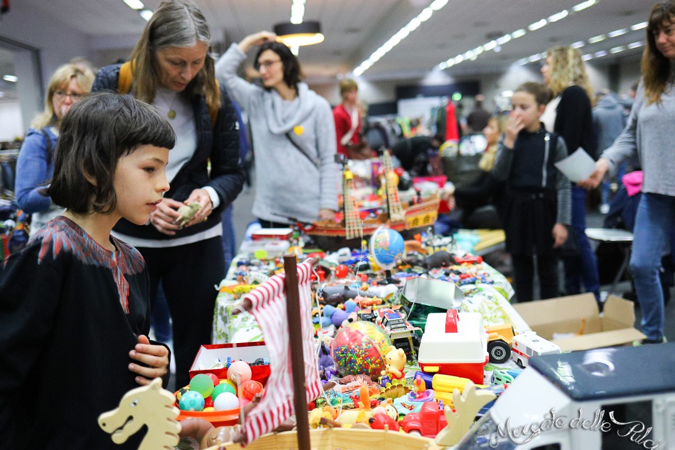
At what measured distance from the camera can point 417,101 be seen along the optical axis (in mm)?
22449

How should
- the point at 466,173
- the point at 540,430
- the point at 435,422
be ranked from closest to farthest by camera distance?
the point at 540,430 → the point at 435,422 → the point at 466,173

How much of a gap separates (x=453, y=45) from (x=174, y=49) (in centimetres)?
1391

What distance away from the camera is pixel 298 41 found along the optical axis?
589 centimetres

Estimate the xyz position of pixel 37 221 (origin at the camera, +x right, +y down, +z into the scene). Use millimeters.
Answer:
(-1472, -17, 2814)

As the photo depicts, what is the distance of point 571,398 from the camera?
853mm

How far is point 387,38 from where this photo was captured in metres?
12.1

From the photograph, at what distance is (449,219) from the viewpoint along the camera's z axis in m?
4.89

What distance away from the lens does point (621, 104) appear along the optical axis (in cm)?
698

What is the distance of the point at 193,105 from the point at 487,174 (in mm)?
3505

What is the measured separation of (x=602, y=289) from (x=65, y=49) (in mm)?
9545

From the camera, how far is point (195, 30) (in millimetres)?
1806

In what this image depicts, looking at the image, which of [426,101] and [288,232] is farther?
[426,101]

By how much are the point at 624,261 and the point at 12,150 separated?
726 cm

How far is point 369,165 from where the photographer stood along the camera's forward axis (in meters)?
5.66

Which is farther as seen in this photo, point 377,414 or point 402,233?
point 402,233

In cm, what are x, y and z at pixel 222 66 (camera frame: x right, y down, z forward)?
(-66, -91, 332)

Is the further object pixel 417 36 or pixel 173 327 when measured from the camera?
pixel 417 36

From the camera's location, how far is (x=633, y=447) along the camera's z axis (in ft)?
2.92

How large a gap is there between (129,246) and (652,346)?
1.09 metres

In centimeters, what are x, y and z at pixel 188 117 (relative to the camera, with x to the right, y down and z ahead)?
(-54, -39, 208)

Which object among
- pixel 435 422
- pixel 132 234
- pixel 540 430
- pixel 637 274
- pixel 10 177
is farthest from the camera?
pixel 10 177

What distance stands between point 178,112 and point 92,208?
3.28ft
